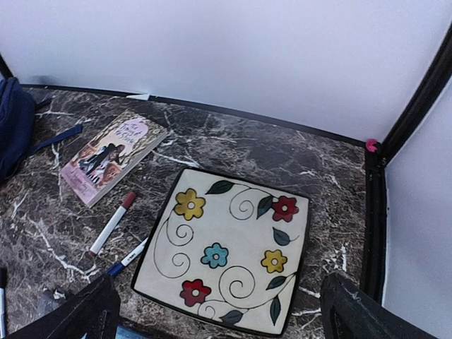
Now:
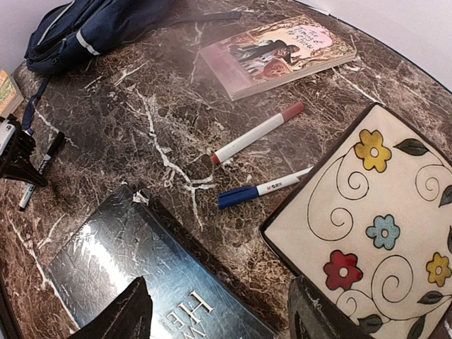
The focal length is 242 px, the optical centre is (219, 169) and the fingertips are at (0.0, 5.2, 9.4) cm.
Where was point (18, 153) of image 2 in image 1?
out of view
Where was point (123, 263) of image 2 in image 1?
out of view
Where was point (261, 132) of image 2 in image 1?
[113, 223]
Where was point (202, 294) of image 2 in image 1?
out of view
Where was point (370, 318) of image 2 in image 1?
[230, 313]
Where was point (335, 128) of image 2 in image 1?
[161, 199]
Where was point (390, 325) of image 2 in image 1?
[250, 312]
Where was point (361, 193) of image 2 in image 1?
[189, 237]
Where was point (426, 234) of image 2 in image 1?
[252, 242]
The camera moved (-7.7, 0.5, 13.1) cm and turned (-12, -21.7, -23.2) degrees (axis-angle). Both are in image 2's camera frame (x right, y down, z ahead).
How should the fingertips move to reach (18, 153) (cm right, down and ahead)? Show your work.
In image 1: out of view, so can't triangulate
Depth: about 18.1 cm
Right of the camera: about -19.8 cm
Down from the camera: about -1.6 cm
Offset = (right, down, depth) - fingertips = (-19.8, -1.6, 18.1) - (0.0, 5.2, 9.4) = (-19.8, -6.8, 8.7) cm
Between the fingers? no
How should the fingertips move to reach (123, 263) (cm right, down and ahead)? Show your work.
In image 1: out of view, so can't triangulate
Depth: about 20.9 cm
Right of the camera: about -9.3 cm
Down from the camera: about 9.0 cm
Offset = (right, down, depth) - fingertips = (-9.3, 9.0, 20.9) - (0.0, 5.2, 9.4) = (-9.3, 3.8, 11.5) cm
Between the fingers? no
